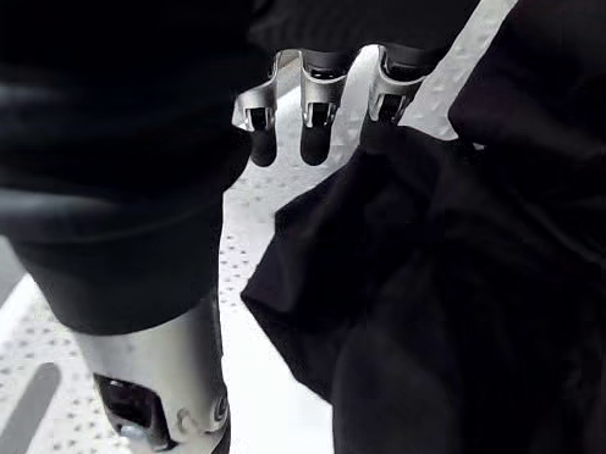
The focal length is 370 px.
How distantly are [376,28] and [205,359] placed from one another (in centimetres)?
7.0

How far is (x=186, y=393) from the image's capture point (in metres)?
0.067

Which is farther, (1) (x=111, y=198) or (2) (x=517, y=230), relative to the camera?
(2) (x=517, y=230)

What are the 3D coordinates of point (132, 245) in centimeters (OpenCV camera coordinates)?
(-2.5, 0.3, 5.3)

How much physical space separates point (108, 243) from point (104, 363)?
0.93 inches

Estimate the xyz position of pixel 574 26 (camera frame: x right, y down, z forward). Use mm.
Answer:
(81, -60, 115)

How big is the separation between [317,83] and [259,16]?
0.091 meters

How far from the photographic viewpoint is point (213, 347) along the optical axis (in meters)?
0.071

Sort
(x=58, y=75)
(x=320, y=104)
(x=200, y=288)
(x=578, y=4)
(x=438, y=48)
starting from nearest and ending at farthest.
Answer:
(x=58, y=75) < (x=200, y=288) < (x=438, y=48) < (x=578, y=4) < (x=320, y=104)

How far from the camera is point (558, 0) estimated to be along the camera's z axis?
0.385 ft

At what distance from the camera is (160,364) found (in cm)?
6.2

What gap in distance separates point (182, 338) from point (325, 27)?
0.192 ft

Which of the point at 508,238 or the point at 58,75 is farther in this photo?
the point at 508,238

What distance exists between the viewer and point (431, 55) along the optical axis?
10.9 cm

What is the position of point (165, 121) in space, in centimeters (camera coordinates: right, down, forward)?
(-1.8, -1.4, 4.7)

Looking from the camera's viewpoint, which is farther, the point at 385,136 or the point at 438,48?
the point at 385,136

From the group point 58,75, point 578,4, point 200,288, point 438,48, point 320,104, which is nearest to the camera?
point 58,75

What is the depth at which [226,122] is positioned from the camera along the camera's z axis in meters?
0.057

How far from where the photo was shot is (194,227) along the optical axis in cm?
5.7

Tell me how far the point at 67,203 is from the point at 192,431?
0.168 ft

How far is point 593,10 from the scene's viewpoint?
11.0cm

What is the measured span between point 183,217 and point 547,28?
0.133m

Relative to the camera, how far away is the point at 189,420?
69mm
